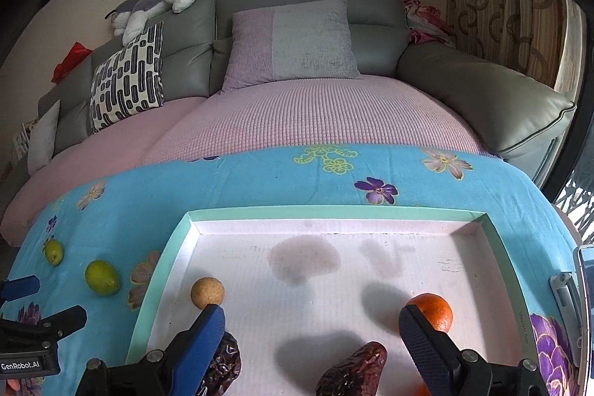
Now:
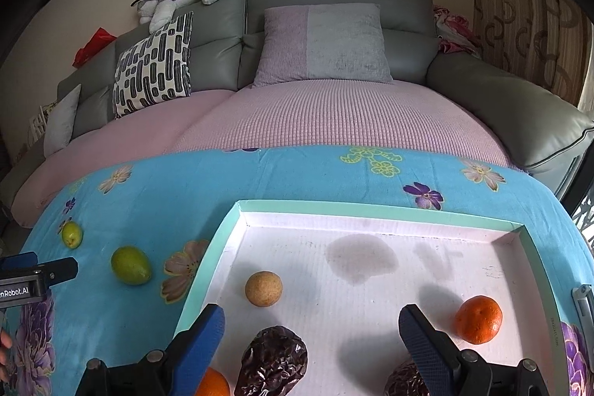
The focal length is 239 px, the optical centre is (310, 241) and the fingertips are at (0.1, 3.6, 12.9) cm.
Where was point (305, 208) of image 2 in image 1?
[249, 214]
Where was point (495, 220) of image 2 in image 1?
[451, 211]
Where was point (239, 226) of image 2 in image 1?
[190, 235]
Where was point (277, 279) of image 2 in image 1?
[217, 284]
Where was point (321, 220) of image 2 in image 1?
[264, 224]
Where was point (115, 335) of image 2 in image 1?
[92, 342]
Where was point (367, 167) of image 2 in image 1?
[319, 166]
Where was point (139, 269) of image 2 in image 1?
[107, 280]
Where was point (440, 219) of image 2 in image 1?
[385, 214]
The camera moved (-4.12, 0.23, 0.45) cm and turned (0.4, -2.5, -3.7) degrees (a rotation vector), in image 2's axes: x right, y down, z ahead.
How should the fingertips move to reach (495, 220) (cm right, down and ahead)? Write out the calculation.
Same point in image 1: (451, 211)
Lens distortion: too large to triangulate
Depth by eye ≈ 17.8 cm
Right of the camera ≈ 17.8 cm
Down from the camera ≈ -2.0 cm
From the fingertips = (right, down, depth) − fingertips = (17.8, -2.0, 17.8) − (0.1, 3.6, 12.9) = (17.7, -5.6, 4.9) cm
If I closed now, would that point be between the fingertips? no
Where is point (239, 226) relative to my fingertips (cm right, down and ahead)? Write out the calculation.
Same point in image 1: (190, 235)
Lens distortion: too large to triangulate
Depth by eye ≈ 21.2 cm
Right of the camera ≈ -6.5 cm
Down from the camera ≈ -1.4 cm
From the fingertips = (right, down, depth) − fingertips = (-6.5, -1.4, 21.2) − (0.1, 3.6, 12.9) = (-6.6, -5.0, 8.3) cm
If I closed now, would that point be between the fingertips? no
